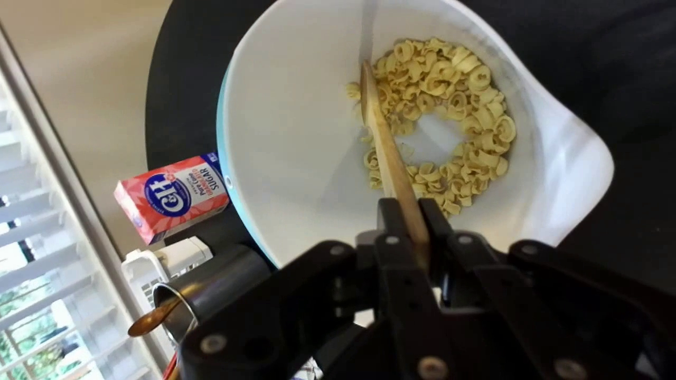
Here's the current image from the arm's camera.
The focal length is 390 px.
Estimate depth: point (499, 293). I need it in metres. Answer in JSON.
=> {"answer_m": 0.094}
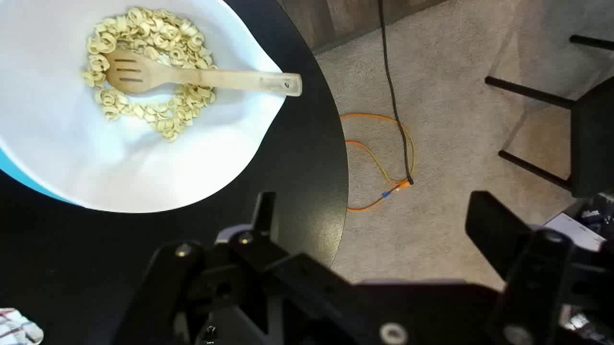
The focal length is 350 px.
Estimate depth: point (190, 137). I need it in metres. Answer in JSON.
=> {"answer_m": 0.539}
